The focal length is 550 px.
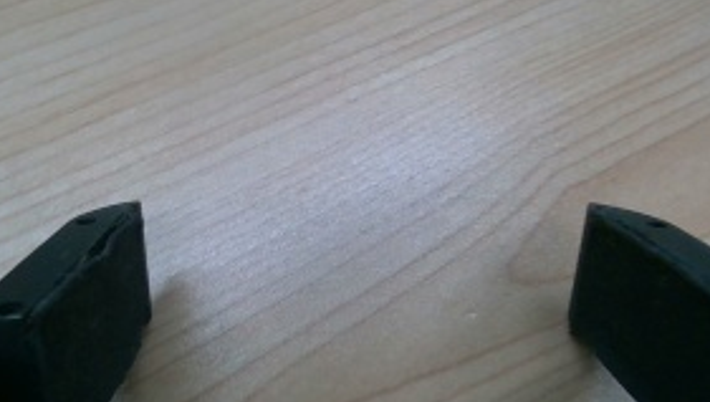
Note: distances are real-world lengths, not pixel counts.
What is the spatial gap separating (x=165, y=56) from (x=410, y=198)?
0.068m

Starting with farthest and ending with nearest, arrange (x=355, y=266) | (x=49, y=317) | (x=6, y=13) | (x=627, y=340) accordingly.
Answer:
(x=6, y=13) → (x=355, y=266) → (x=627, y=340) → (x=49, y=317)

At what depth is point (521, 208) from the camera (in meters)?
0.117

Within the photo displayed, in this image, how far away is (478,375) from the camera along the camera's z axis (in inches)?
3.99

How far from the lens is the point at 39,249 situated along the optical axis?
0.071 meters

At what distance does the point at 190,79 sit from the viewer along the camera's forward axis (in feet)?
0.416

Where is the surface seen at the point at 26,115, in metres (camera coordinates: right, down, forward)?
(-0.075, -0.020, 0.119)

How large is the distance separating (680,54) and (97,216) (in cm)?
13.7

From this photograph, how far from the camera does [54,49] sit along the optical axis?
0.128 meters

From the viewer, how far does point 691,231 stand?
11.8cm

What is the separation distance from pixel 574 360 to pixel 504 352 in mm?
13

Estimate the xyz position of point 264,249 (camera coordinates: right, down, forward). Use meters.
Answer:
(-0.018, 0.010, 0.109)

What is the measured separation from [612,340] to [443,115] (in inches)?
2.39

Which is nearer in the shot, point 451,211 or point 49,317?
point 49,317

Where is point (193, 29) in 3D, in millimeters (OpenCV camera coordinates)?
(-40, -43, 134)

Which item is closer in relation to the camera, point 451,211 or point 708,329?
point 708,329

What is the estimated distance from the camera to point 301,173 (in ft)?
0.385

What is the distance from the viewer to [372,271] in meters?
0.109

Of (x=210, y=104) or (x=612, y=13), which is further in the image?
(x=612, y=13)

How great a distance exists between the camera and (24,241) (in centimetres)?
10.5

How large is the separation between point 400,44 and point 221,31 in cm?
4.4

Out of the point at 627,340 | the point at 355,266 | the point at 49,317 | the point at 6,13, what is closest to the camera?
the point at 49,317

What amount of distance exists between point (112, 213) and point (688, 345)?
0.266 feet
